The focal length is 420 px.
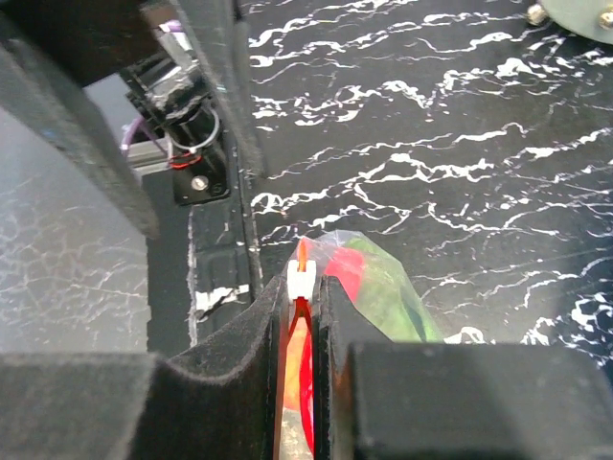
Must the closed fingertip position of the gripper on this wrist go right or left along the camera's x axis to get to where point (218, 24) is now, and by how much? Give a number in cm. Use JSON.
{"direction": "left", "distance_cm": 2.8}

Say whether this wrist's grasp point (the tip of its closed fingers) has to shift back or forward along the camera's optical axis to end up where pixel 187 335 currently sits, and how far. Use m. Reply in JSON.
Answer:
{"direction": "forward", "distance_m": 0.303}

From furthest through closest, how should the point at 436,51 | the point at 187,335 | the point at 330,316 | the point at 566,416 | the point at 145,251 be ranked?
1. the point at 436,51
2. the point at 145,251
3. the point at 187,335
4. the point at 330,316
5. the point at 566,416

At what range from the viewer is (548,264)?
0.421 metres

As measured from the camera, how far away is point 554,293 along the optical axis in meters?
0.410

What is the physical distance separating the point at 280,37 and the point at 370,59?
0.135 metres

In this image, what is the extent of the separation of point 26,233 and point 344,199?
0.402 meters

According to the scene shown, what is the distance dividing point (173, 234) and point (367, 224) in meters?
0.228

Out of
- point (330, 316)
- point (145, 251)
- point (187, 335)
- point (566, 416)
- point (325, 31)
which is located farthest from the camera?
point (325, 31)

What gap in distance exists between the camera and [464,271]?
0.432 metres

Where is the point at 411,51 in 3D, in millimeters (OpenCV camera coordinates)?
(140, -238, 547)

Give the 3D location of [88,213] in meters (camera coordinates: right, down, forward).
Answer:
(-0.273, -0.021, 0.532)

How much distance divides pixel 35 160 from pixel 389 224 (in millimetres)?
480

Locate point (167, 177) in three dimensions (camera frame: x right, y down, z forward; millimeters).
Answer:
(-174, -65, 530)

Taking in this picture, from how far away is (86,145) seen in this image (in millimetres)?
144

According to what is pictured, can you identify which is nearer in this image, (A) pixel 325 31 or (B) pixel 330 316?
(B) pixel 330 316

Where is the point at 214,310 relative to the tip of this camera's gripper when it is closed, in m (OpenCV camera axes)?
(-0.100, 0.069, 0.310)

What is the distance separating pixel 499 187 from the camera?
1.510 feet

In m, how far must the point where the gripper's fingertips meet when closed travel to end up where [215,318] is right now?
0.331

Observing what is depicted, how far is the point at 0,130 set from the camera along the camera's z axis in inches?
23.77

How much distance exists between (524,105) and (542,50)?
0.091m

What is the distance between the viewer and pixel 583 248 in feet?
1.384

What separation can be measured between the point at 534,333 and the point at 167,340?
38.2 cm

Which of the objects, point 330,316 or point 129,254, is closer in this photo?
point 330,316

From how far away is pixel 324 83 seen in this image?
1.798 ft

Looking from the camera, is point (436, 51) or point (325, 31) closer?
point (436, 51)

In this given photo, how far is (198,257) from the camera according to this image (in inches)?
19.10
